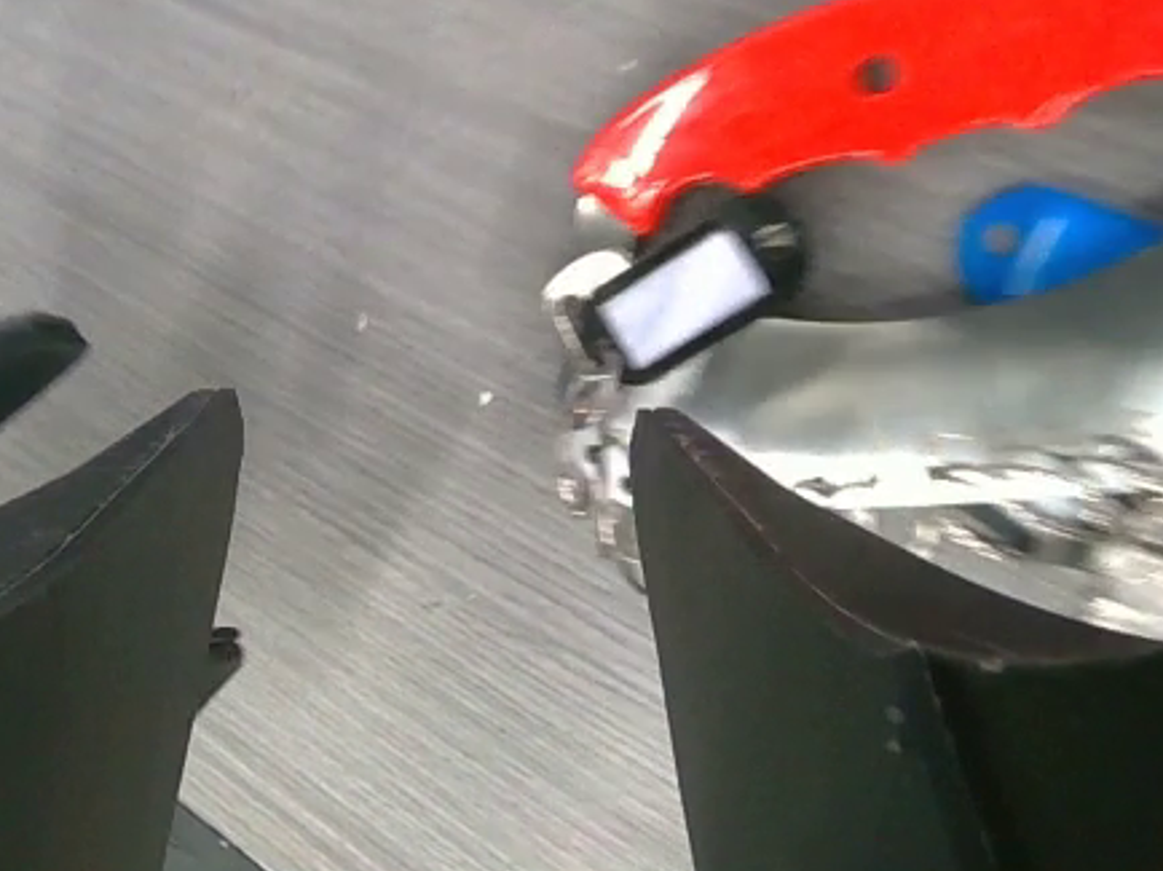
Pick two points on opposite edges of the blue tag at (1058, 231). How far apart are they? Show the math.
Actual size: about 1.5 cm
Opposite edges: (1049, 189), (1070, 281)
Size in the image = sqrt((1070 - 1049)^2 + (281 - 189)^2) = 94 px
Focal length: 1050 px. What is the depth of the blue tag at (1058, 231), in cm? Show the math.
Depth = focal length * actual size / size in the image = 1050 * 1.5 / 94 = 16.8 cm
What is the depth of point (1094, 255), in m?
0.167
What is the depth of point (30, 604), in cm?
8.0
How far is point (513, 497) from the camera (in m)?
0.234
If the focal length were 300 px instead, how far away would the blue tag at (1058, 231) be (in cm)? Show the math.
Depth = focal length * actual size / size in the image = 300 * 1.5 / 94 = 4.8 cm
